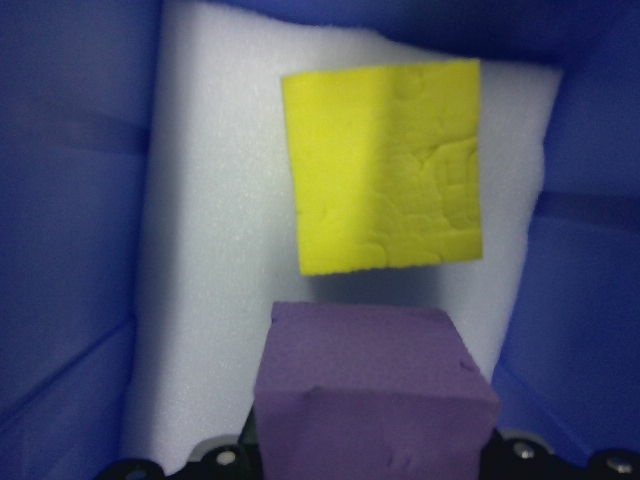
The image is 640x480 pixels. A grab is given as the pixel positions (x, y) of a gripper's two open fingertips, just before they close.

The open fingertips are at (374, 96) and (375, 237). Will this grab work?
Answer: No

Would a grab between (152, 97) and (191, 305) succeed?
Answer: No

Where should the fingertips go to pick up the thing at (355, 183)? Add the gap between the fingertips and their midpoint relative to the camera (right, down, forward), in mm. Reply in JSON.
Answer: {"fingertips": [[323, 53], [418, 275]], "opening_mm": 90, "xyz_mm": [18, -26, 172]}

